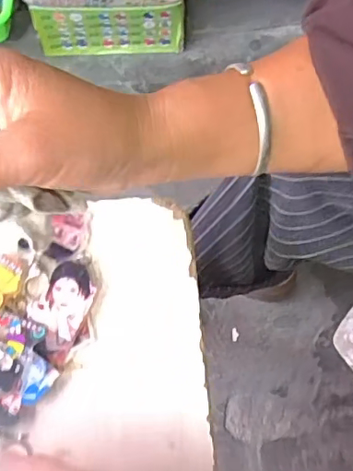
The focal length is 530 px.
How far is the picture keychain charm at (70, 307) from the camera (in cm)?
34.9
